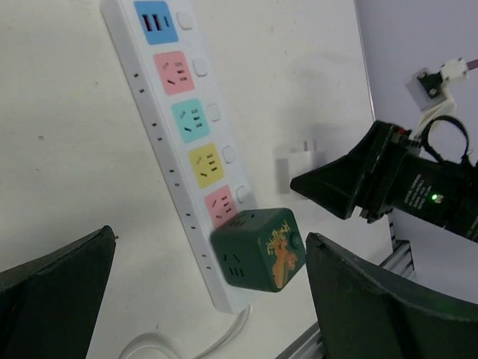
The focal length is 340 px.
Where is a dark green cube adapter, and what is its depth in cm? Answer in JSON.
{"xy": [258, 247], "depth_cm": 26.0}
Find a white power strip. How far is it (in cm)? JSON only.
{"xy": [151, 24], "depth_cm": 27.1}
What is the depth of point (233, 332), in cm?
35.2
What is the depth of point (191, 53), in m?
0.297
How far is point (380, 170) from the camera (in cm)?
32.3
